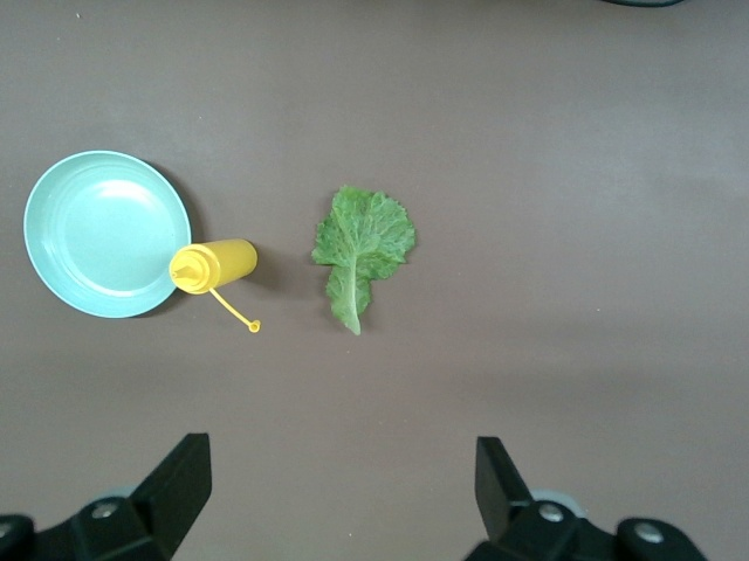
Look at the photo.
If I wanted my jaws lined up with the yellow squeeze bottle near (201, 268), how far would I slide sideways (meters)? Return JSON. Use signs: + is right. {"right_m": -0.146}
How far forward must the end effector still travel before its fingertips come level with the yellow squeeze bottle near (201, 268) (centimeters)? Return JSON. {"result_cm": 25.5}
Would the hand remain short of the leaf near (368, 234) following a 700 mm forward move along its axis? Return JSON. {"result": false}
